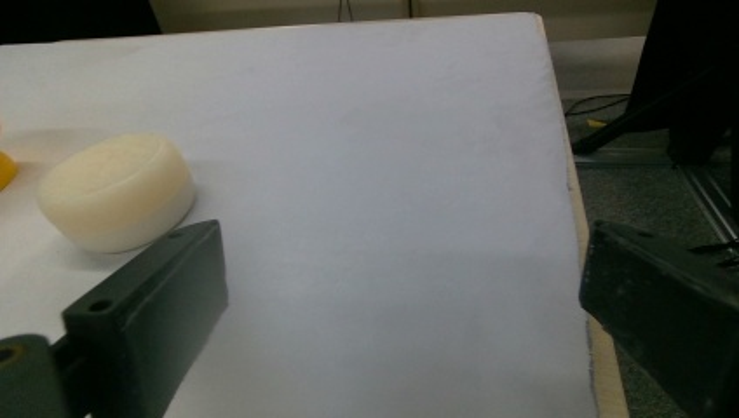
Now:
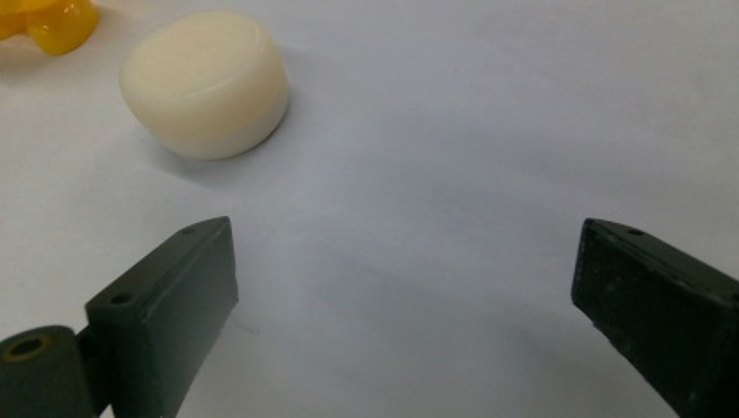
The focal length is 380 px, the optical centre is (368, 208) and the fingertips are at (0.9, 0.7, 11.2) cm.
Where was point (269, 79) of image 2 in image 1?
[173, 172]
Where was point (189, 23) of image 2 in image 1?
[102, 145]
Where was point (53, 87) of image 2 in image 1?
out of view
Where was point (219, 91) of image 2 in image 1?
[129, 183]
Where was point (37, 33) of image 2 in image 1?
out of view
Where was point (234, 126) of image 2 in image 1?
[145, 212]
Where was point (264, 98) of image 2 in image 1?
[170, 187]
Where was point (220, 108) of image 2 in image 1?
[131, 197]
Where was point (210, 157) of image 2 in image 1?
[124, 248]
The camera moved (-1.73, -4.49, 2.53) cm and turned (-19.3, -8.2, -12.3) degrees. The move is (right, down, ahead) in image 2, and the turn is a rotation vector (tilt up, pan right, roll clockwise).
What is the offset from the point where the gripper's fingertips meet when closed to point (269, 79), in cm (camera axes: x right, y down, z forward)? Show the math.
In image 1: (173, 172)
Lens distortion: small
Corrected for the turn = (173, 172) rotated by (19.3, 8.2, 12.3) degrees = (247, 2)
Shift in y = 2 - 79 = -77 px
Pixels from centre = 2 - 208 = -206 px
Depth = (focal length × move down - pixels from centre × move ahead) / shift = (380 × (-4.49) - (-206) × 2.53) / (-77) = (-1706.2 - (-521.18)) / (-77) = -1185.02 / (-77) = 15.4 cm
Right of the camera = (x - centre x) × depth / focal length = (269 - 368) × 15.4 / 380 = -4.0 cm
Down from the camera = (y - centre y) × depth / focal length = (79 - 208) × 15.4 / 380 = -5.2 cm
Offset = (right, down, depth) - fingertips = (-4.0, -5.2, 15.4) - (0.9, 0.7, 11.2) = (-4.9, -5.9, 4.2) cm
Between the fingers? no
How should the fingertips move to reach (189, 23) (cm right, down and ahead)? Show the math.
In image 1: (102, 145)
Lens distortion: small
Corrected for the turn = (102, 145) rotated by (19.3, 8.2, 12.3) degrees = (179, -43)
Shift in y = -43 - 23 = -66 px
Pixels from centre = -43 - 208 = -251 px
Depth = (focal length × move down - pixels from centre × move ahead) / shift = (380 × (-4.49) - (-251) × 2.53) / (-66) = (-1706.2 - (-635.03)) / (-66) = -1071.17 / (-66) = 16.2 cm
Right of the camera = (x - centre x) × depth / focal length = (189 - 368) × 16.2 / 380 = -7.6 cm
Down from the camera = (y - centre y) × depth / focal length = (23 - 208) × 16.2 / 380 = -7.9 cm
Offset = (right, down, depth) - fingertips = (-7.6, -7.9, 16.2) - (0.9, 0.7, 11.2) = (-8.5, -8.6, 5.0) cm
Between the fingers? no
